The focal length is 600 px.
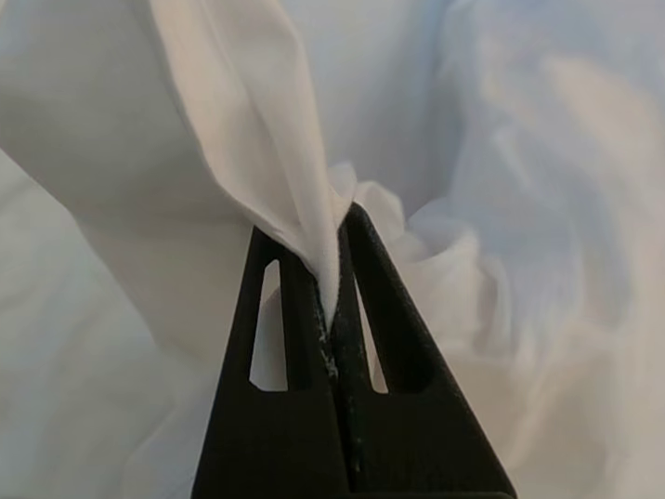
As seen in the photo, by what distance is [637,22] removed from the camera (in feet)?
1.70

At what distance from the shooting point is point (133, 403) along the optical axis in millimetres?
339

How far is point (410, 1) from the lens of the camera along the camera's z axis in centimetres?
47.3

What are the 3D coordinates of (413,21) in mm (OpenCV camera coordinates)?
(62, -179, 473)

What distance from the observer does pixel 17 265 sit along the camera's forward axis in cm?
32.9

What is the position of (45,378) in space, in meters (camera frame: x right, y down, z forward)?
(-0.164, 0.074, 0.327)

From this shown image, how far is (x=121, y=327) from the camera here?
0.34m

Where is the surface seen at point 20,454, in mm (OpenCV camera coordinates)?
(-175, 116, 322)

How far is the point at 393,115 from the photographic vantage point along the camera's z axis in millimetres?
444

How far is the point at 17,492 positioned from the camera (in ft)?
1.05

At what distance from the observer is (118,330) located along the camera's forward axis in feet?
1.12

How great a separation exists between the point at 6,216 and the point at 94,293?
0.07m

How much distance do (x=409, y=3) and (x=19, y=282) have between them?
35.0cm

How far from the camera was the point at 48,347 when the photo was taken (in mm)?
329
